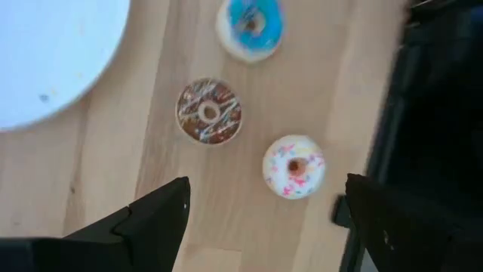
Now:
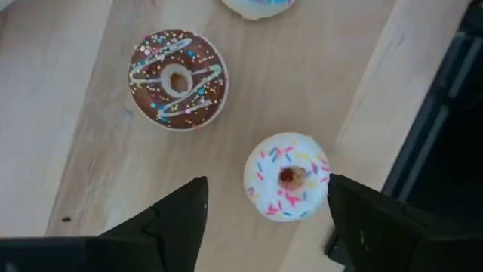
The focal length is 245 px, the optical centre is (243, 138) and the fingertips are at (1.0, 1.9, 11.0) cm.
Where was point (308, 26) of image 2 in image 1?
[291, 61]
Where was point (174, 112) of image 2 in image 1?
[211, 133]
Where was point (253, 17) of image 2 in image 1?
[253, 61]
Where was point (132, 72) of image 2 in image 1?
[180, 111]
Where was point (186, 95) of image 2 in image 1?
[216, 121]
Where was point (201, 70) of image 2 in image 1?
[225, 103]
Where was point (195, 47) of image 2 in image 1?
[219, 88]
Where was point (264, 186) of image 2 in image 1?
[279, 176]
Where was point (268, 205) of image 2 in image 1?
[283, 188]
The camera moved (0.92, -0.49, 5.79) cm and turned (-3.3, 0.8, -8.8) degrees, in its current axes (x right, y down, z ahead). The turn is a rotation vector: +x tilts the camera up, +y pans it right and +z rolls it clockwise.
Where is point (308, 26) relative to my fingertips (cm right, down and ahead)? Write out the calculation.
Same point in image 1: (291, 61)
Lens distortion: small
Without the rotation = (291, 61) rotated by (3.3, -0.8, 8.8) degrees = (301, 54)
Disparity in y = 54 - 26 = 28 px
Pixels from centre = 54 - 138 = -84 px
Depth = (focal length * move down - pixels from centre * move ahead) / disparity = (245 * (-0.49) - (-84) * 5.79) / 28 = (-120.05 - (-486.36)) / 28 = 366.31 / 28 = 13.1 cm
Right of the camera = (x - centre x) * depth / focal length = (308 - 243) * 13.1 / 245 = 3.5 cm
Down from the camera = (y - centre y) * depth / focal length = (26 - 138) * 13.1 / 245 = -6.0 cm
Offset = (right, down, depth) - fingertips = (3.5, -6.0, 13.1) - (1.0, 1.9, 11.0) = (2.5, -7.9, 2.1) cm
Is that point where the fingertips would close? no
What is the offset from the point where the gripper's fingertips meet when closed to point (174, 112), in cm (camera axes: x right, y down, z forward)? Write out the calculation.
Same point in image 1: (211, 133)
Lens distortion: small
Without the rotation = (211, 133) rotated by (3.3, -0.8, 8.8) degrees = (210, 114)
Disparity in x = 210 - 174 = 36 px
Pixels from centre = 210 - 243 = -33 px
Depth = (focal length * move right - pixels from centre * move ahead) / disparity = (245 * 0.92 - (-33) * 5.79) / 36 = (225.4 - (-191.07)) / 36 = 416.47 / 36 = 11.6 cm
Right of the camera = (x - centre x) * depth / focal length = (174 - 243) * 11.6 / 245 = -3.3 cm
Down from the camera = (y - centre y) * depth / focal length = (112 - 138) * 11.6 / 245 = -1.2 cm
Offset = (right, down, depth) - fingertips = (-3.3, -1.2, 11.6) - (1.0, 1.9, 11.0) = (-4.3, -3.1, 0.6) cm
Is that point where the fingertips would close? no
